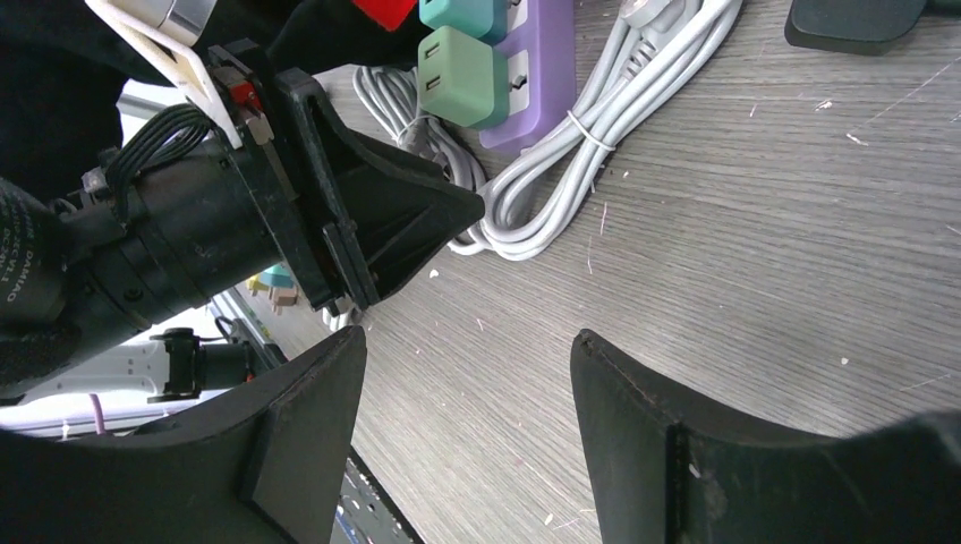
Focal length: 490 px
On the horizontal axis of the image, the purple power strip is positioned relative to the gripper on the right.
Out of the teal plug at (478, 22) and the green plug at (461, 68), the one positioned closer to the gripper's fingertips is the green plug.
